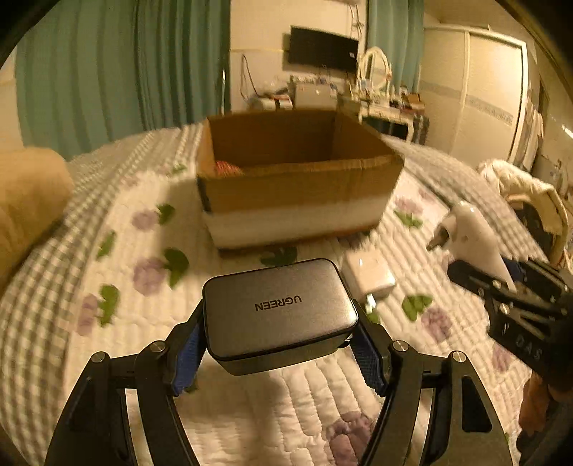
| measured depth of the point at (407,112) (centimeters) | 169.2 |
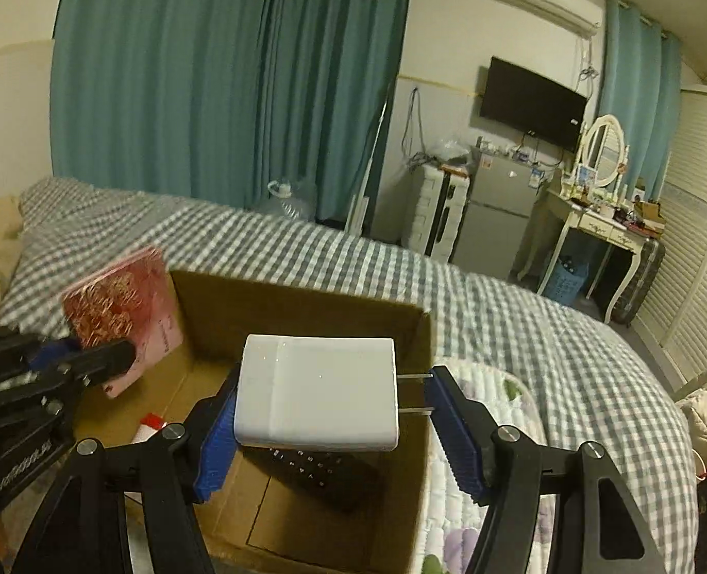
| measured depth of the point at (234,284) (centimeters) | 23.9 |
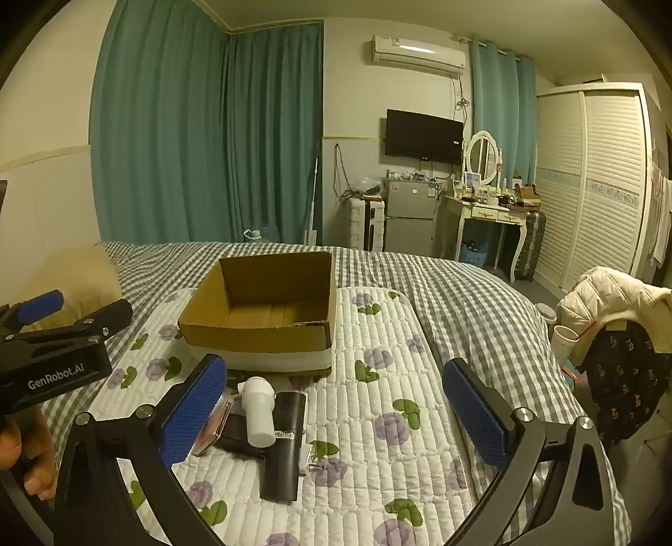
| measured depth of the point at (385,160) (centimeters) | 212.3 |
